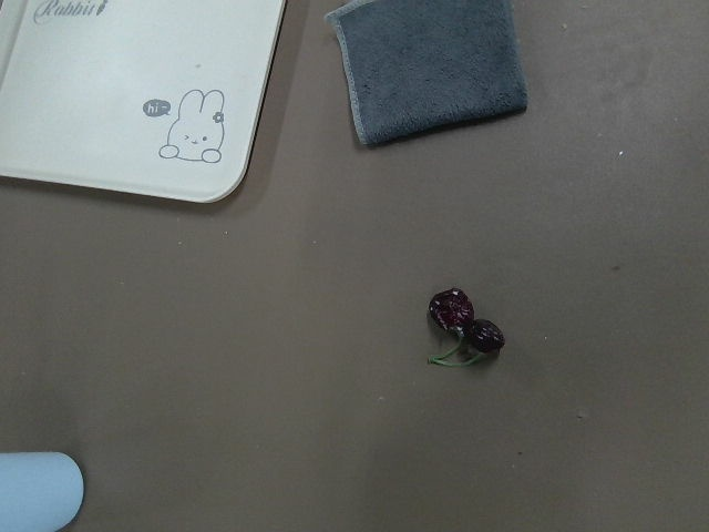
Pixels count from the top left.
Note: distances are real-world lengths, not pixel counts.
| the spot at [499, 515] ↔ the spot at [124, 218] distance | 36.3 centimetres |
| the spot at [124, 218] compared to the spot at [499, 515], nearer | the spot at [499, 515] |
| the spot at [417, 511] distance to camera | 32.9 centimetres |
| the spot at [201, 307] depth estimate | 39.8 centimetres |
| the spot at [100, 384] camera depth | 41.0 centimetres |
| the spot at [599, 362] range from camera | 31.6 centimetres |
